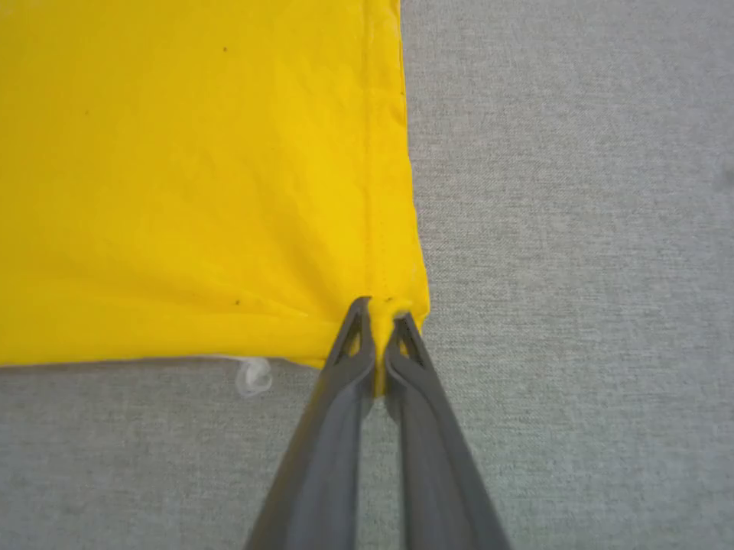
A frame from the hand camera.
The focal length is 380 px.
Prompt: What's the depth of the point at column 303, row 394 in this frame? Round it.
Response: About 12 centimetres

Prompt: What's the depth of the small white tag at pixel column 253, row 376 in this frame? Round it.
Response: About 13 centimetres

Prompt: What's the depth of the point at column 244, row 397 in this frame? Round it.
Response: About 12 centimetres

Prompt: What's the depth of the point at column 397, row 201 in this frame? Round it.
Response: About 14 centimetres

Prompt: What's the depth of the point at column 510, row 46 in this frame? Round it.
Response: About 18 centimetres

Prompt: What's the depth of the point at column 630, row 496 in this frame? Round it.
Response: About 11 centimetres

